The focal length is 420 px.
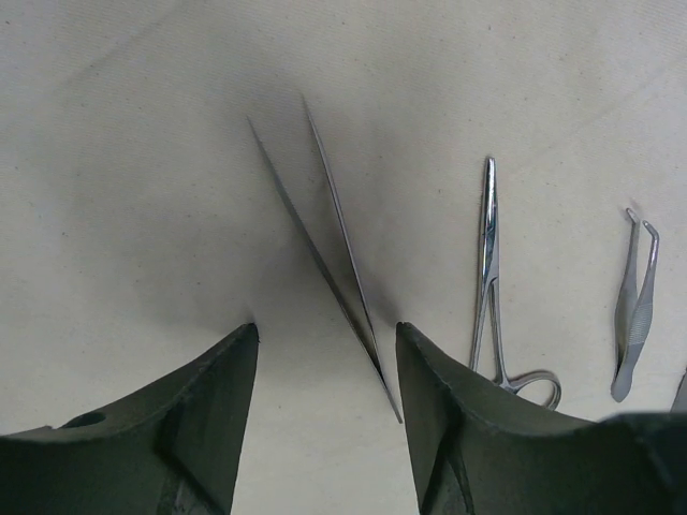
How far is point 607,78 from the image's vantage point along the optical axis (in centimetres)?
11.9

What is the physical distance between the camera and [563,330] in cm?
16.6

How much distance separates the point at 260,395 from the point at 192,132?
0.340 ft

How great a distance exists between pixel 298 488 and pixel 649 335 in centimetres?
17.1

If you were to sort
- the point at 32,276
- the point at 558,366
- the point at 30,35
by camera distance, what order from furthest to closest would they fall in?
the point at 558,366 → the point at 32,276 → the point at 30,35

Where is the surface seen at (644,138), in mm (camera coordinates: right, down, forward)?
(92, -38, 129)

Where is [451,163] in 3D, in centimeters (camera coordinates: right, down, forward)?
(3.1, -3.0, 12.7)

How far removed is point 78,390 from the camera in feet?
0.519

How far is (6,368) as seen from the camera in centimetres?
15.0

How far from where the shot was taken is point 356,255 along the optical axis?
0.140 meters

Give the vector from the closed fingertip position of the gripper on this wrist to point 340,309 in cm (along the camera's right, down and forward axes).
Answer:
(0.5, -0.7, 0.2)

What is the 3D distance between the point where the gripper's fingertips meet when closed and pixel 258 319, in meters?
0.025

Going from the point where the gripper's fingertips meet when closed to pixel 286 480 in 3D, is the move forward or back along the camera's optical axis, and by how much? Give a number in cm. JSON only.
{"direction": "forward", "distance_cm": 4.8}

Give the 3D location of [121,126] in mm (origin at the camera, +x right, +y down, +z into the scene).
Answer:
(-63, -37, 114)

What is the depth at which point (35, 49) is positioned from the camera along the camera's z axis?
103 mm

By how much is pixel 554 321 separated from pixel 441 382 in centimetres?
9.3

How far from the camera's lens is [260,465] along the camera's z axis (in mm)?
189

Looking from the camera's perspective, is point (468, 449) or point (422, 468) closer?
point (468, 449)

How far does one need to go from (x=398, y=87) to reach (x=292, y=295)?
0.075m

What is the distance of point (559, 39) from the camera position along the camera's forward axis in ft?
0.369

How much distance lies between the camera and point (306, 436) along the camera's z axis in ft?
0.598

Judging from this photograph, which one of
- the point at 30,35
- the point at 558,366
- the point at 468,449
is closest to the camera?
the point at 468,449

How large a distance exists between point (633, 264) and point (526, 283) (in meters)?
0.041

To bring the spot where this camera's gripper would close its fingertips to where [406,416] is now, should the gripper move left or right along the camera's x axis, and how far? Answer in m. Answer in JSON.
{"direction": "right", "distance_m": 0.026}

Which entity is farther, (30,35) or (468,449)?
(30,35)

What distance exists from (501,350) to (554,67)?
0.104m
